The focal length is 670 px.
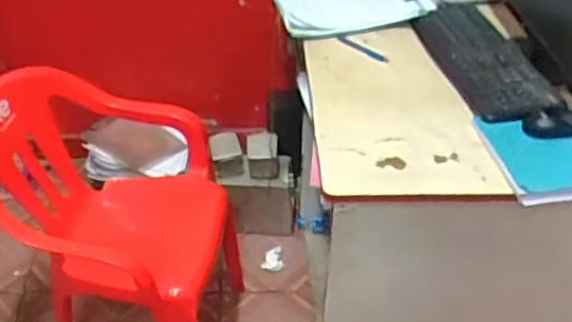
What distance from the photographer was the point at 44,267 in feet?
6.486

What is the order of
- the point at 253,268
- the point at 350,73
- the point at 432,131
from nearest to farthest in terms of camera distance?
the point at 432,131 → the point at 350,73 → the point at 253,268

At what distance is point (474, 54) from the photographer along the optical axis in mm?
1455

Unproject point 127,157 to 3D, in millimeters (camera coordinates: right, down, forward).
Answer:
(-518, -12, 2124)

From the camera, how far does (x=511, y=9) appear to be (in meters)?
1.605

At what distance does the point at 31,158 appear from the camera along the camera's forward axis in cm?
149.2

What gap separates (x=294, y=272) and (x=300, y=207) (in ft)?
0.699

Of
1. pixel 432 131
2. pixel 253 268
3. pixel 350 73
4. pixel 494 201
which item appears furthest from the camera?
pixel 253 268

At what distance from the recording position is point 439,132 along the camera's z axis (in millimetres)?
1310

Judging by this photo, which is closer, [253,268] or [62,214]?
[62,214]

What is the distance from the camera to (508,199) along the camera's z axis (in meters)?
1.183

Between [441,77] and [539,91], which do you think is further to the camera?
[441,77]

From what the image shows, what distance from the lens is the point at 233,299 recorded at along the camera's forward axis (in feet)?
6.182

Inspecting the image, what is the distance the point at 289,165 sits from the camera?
204.9 centimetres

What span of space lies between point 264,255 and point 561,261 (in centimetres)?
90.7

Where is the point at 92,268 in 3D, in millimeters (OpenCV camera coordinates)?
(-427, 238, 1421)

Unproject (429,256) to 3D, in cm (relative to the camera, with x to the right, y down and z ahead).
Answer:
(25.6, 17.6, 126.9)

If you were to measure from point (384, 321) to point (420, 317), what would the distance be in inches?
2.77

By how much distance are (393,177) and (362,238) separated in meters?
0.126

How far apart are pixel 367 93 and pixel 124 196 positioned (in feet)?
2.107

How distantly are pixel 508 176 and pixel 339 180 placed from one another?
0.267 meters

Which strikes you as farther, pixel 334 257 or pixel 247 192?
pixel 247 192

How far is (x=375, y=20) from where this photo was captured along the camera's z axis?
1.571 m
